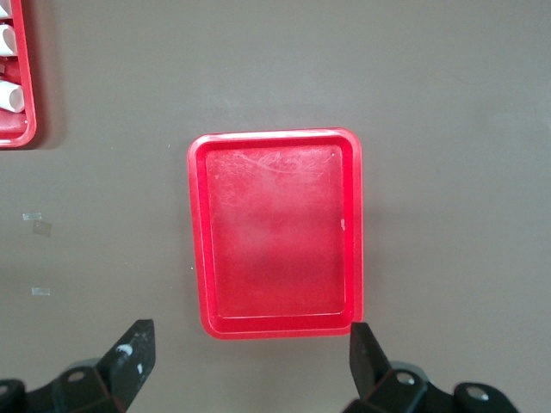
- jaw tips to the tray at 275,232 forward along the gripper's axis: 38.9 centimeters
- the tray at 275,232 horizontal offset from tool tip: Right: 1.2 centimeters
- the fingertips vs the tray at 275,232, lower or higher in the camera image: Lower
